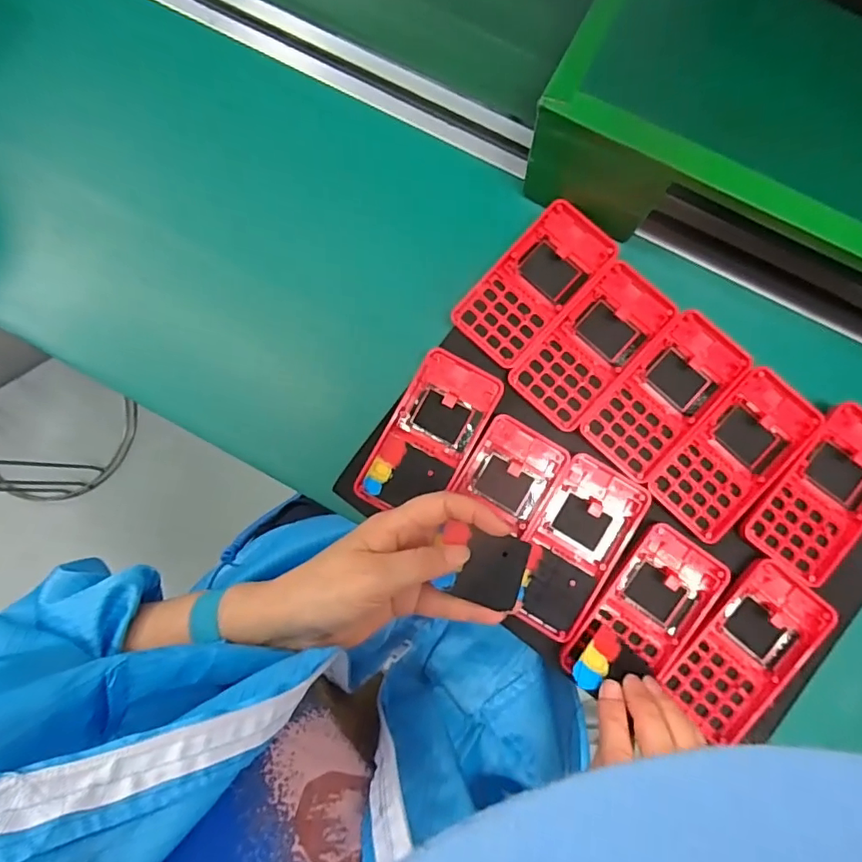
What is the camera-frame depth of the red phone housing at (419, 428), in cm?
38.8
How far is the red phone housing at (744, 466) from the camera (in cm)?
37.5
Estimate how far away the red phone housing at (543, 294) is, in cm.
39.1
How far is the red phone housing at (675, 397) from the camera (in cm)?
38.1
